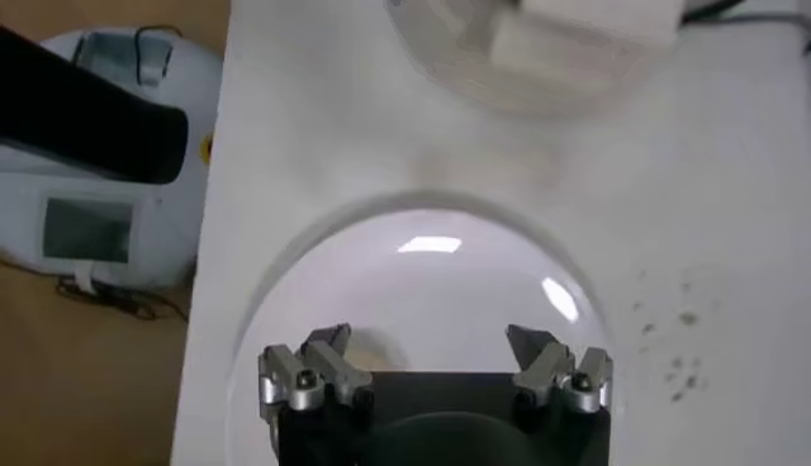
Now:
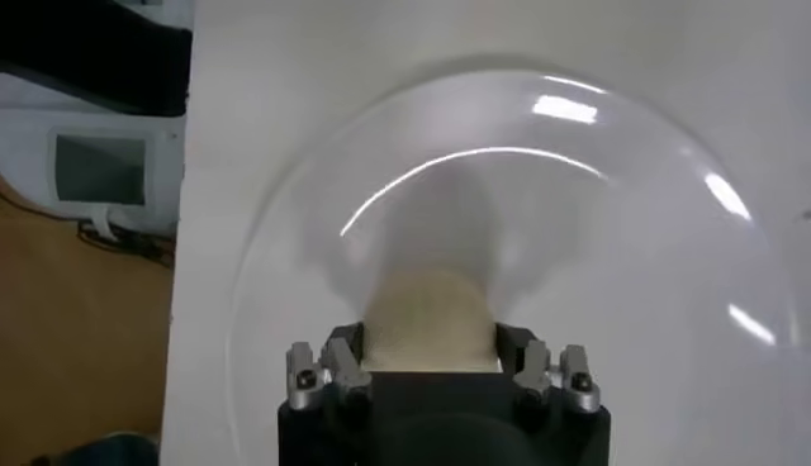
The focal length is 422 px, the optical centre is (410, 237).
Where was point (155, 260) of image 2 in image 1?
[131, 313]
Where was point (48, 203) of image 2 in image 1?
[33, 259]
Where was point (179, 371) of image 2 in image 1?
[188, 422]
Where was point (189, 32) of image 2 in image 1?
[179, 109]
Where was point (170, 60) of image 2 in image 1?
[161, 134]
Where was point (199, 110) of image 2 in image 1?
[212, 224]
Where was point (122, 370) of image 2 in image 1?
[86, 421]
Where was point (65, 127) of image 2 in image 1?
[56, 190]
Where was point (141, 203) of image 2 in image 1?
[124, 261]
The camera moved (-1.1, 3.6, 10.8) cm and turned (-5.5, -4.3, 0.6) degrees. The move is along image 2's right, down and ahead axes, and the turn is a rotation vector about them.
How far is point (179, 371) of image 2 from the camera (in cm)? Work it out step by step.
Match in image 1: (188, 422)
Lens distortion: small
Corrected for the turn = (188, 422) rotated by (5.5, 4.3, -0.6) degrees = (236, 372)
Disparity in x = 236 - 179 = 57 px
Pixels from centre = 236 - 410 = -174 px
Depth = (focal length * move right - pixels from centre * move ahead) / disparity = (422 * (-1.1) - (-174) * 10.8) / 57 = (-464.2 - (-1879.2)) / 57 = 1415 / 57 = 24.8 cm
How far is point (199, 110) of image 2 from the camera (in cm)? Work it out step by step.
Match in image 1: (212, 224)
Lens distortion: small
Corrected for the turn = (212, 224) rotated by (5.5, 4.3, -0.6) degrees = (248, 186)
Disparity in y = 186 - 110 = 76 px
Pixels from centre = 186 - 237 = -51 px
Depth = (focal length * move down - pixels from centre * move ahead) / disparity = (422 * 3.6 - (-51) * 10.8) / 76 = (1519.2 - (-550.8)) / 76 = 2070 / 76 = 27.2 cm
